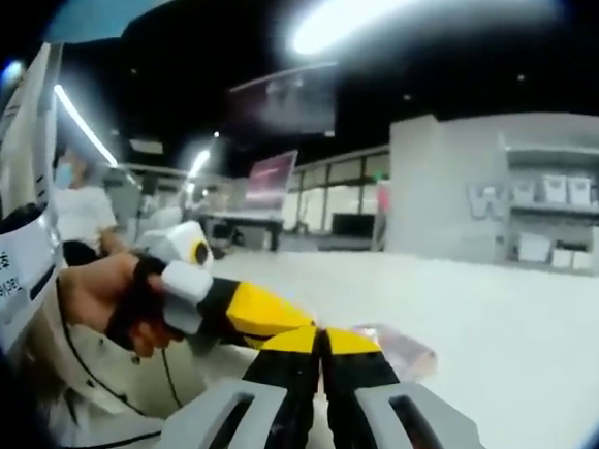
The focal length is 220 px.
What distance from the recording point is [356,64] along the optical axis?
2.19 meters

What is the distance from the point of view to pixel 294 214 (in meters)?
5.62

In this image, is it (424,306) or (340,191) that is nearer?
(424,306)

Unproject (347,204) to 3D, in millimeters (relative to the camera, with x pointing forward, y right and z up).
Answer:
(4402, 984, 404)

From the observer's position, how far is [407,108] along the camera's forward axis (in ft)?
9.44

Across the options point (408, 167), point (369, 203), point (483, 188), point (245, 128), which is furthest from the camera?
point (369, 203)

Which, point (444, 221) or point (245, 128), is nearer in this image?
point (245, 128)

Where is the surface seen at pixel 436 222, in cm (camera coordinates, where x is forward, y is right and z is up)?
(255.5, 185.1, 3.0)

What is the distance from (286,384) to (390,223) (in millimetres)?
3407

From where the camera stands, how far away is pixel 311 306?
0.974ft

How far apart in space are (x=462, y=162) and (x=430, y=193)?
0.67 meters

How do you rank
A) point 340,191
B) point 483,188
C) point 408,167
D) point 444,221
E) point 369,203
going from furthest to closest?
point 340,191
point 369,203
point 408,167
point 444,221
point 483,188

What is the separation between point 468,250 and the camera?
2.13m

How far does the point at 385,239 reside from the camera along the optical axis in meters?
3.21

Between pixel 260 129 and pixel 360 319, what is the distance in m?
0.84

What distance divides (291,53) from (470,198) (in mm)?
2918

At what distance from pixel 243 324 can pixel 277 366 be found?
1.97 inches

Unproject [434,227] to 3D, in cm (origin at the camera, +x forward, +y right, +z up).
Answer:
(257.5, 182.9, -4.1)

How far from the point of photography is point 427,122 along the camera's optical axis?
2.69 metres

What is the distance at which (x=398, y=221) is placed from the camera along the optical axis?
10.053 ft

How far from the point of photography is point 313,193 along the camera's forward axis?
205.05 inches

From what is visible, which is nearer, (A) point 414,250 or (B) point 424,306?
(B) point 424,306

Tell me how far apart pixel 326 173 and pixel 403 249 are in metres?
2.68
